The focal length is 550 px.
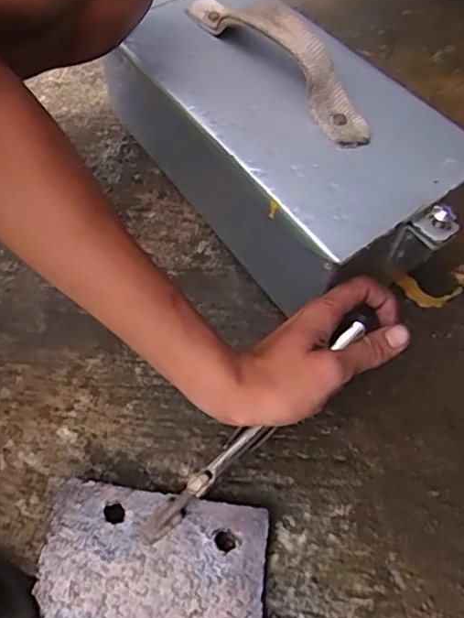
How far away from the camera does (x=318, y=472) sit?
0.446 meters

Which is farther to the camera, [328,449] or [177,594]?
[328,449]

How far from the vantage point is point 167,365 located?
14.07 inches

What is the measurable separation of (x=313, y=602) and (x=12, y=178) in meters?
0.339

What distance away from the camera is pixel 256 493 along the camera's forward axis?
0.437 metres

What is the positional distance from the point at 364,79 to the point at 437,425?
0.287 meters

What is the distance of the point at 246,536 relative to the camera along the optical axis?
40.1 centimetres

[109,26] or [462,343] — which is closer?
[109,26]

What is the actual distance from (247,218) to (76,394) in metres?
0.217

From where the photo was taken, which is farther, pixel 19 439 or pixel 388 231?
pixel 19 439

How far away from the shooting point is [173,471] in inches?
17.66

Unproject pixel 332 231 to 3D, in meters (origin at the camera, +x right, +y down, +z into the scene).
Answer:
(0.068, -0.054, 0.377)

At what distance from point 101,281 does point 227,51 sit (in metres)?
0.260

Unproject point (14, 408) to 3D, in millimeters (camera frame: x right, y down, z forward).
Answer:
(-186, 83, 473)

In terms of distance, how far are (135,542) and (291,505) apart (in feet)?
0.378

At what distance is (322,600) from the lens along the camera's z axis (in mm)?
407

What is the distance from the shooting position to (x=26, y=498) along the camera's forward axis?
44.0cm

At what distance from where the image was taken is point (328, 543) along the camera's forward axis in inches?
16.64

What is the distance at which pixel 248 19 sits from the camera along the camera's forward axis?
0.426m

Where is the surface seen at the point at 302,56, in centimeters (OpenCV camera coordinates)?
(5.3, -19.2, 40.2)

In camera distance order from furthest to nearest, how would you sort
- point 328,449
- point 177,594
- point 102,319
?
point 328,449 > point 177,594 > point 102,319

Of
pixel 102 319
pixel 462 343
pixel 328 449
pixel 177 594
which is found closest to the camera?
pixel 102 319

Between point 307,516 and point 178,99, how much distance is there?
1.098 feet
